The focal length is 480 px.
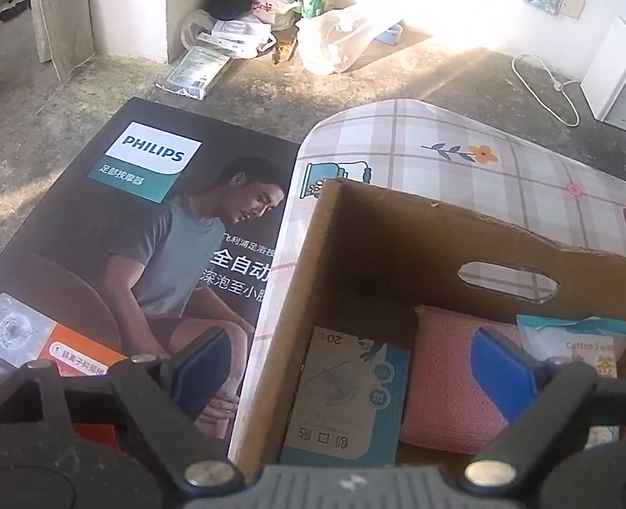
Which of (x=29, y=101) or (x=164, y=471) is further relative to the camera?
(x=29, y=101)

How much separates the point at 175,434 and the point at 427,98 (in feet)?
4.780

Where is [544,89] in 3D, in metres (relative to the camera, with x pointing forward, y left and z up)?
(1.537, -0.843, 0.602)

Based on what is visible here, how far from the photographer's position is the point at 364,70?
1.428m

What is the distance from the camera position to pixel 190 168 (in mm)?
498

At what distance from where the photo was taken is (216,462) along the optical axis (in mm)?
66

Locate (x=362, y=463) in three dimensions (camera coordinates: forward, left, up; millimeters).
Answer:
(273, -28, -128)

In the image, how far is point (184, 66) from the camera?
1308 millimetres

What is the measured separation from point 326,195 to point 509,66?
163.8 centimetres

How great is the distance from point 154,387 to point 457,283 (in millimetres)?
291

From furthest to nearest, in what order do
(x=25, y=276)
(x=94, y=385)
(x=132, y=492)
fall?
(x=25, y=276)
(x=94, y=385)
(x=132, y=492)

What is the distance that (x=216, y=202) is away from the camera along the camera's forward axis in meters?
0.475

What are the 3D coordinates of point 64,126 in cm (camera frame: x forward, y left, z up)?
(113.7, 67.6, 33.1)

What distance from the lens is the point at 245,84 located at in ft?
4.342

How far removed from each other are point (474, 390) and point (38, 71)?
1.543 meters

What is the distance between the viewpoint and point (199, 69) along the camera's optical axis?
51.35 inches

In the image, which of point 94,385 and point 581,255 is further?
point 581,255

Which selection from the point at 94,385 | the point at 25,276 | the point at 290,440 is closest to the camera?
the point at 94,385

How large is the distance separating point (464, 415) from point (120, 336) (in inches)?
10.98

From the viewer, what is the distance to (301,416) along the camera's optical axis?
0.287 meters

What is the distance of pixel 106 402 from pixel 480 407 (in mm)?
272

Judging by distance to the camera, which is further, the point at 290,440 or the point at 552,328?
the point at 552,328

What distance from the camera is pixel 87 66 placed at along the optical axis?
4.269 feet
